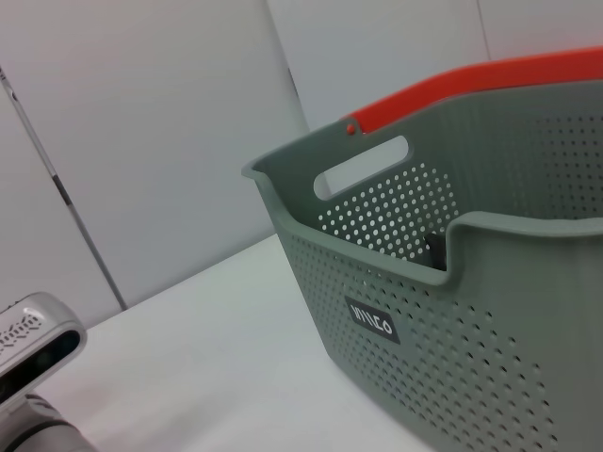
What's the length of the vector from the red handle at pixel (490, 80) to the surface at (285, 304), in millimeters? 335
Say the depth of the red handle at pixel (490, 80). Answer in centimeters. 52.8
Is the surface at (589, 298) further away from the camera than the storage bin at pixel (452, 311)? no
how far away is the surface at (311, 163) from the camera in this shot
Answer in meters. 0.524
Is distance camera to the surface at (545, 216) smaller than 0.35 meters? no
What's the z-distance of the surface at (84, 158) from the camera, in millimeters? 789
